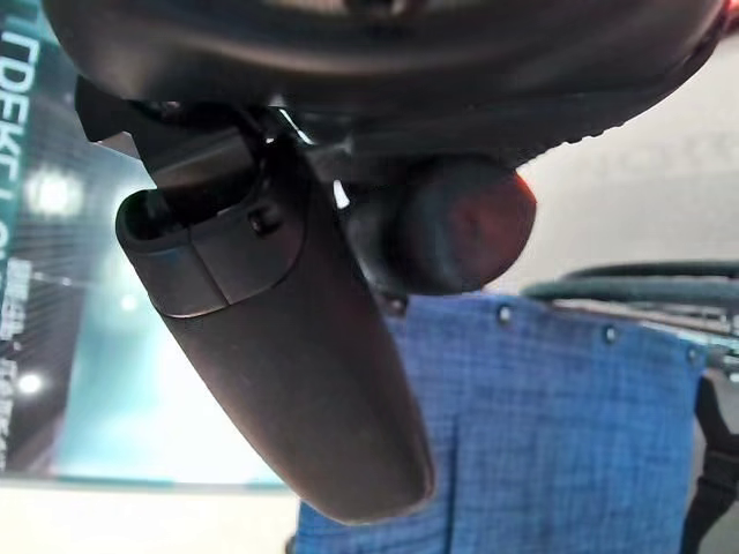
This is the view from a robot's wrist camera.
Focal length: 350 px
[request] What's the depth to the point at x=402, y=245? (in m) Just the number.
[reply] 0.071
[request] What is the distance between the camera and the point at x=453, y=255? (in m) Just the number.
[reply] 0.069
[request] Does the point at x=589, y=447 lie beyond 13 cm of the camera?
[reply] Yes
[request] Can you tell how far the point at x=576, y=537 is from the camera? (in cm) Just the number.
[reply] 29.7
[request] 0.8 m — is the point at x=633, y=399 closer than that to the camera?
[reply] Yes
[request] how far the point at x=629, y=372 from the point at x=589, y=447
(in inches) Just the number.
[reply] 3.7
